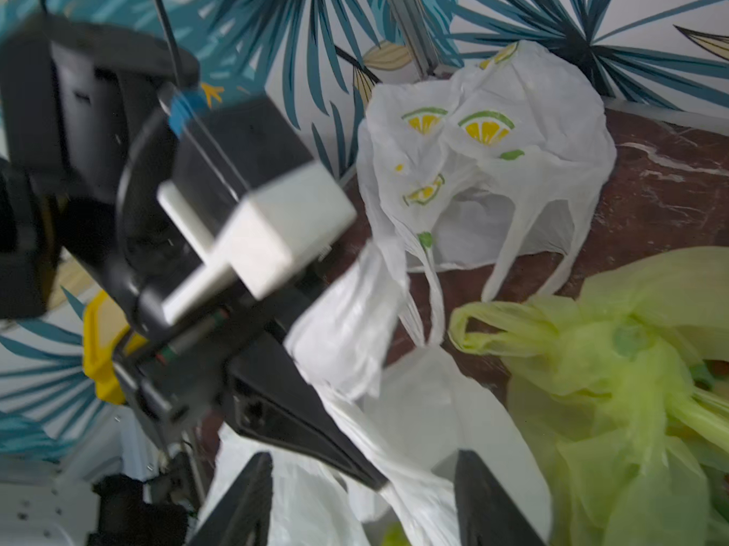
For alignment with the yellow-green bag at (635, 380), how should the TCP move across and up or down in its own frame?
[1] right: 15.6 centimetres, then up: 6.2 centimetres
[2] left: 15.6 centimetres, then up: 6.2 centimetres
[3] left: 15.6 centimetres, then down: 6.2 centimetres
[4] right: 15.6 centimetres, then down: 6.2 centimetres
4
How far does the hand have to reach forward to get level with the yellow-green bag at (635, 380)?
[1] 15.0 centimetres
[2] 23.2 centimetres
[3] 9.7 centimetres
3
